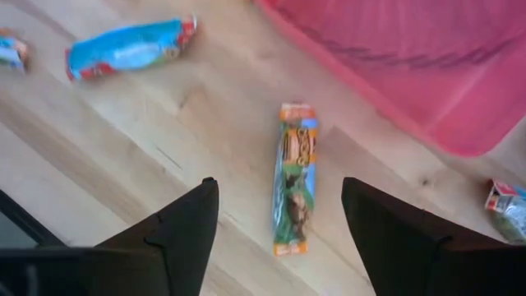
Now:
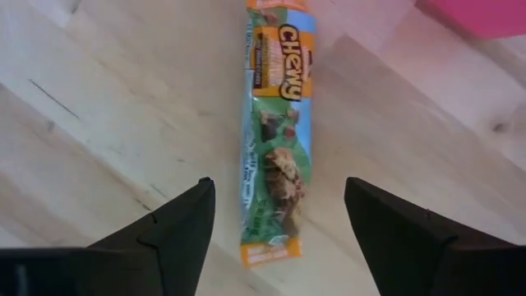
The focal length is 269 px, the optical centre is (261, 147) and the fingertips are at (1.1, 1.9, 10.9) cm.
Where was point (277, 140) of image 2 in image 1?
[294, 188]
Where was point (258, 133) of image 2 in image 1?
[284, 183]
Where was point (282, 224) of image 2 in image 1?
[296, 233]
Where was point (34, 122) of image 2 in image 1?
[154, 167]
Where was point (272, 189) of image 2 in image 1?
[291, 214]
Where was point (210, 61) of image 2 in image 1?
[257, 139]
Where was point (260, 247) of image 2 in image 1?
[284, 246]
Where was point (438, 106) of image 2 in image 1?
[388, 167]
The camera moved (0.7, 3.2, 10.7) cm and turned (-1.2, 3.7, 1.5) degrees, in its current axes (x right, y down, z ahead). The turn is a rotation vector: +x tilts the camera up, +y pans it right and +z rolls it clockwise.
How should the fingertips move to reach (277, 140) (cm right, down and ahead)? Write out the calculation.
Same point in image 1: (294, 188)
Lens distortion: small
Corrected for the turn = (294, 188) rotated by (1.2, -3.7, -1.5) degrees = (277, 181)
Parallax in y = 181 - 140 = 41 px
Pixels from centre = 181 - 147 = 34 px
Depth = (focal length · move down - pixels from centre · move ahead) / parallax = (269 · 3.2 - 34 · 10.7) / 41 = (860.8 - 363.8) / 41 = 497 / 41 = 12.1 cm
Right of the camera = (x - centre x) · depth / focal length = (277 - 261) · 12.1 / 269 = 0.7 cm
Down from the camera = (y - centre y) · depth / focal length = (140 - 147) · 12.1 / 269 = -0.3 cm
From the fingertips = (right, down, depth) - fingertips = (0.7, -0.3, 12.1) - (1.1, 1.9, 10.9) = (-0.4, -2.2, 1.2) cm
Between the fingers? no
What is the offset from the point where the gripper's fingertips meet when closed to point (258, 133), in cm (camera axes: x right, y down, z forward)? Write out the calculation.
Same point in image 1: (284, 183)
Lens distortion: small
Corrected for the turn = (284, 183) rotated by (1.2, -3.7, -1.5) degrees = (267, 177)
Parallax in y = 177 - 133 = 44 px
Pixels from centre = 177 - 147 = 30 px
Depth = (focal length · move down - pixels from centre · move ahead) / parallax = (269 · 3.2 - 30 · 10.7) / 44 = (860.8 - 321) / 44 = 539.8 / 44 = 12.3 cm
Right of the camera = (x - centre x) · depth / focal length = (258 - 261) · 12.3 / 269 = -0.1 cm
Down from the camera = (y - centre y) · depth / focal length = (133 - 147) · 12.3 / 269 = -0.6 cm
From the fingertips = (right, down, depth) - fingertips = (-0.1, -0.6, 12.3) - (1.1, 1.9, 10.9) = (-1.2, -2.5, 1.4) cm
Between the fingers? no
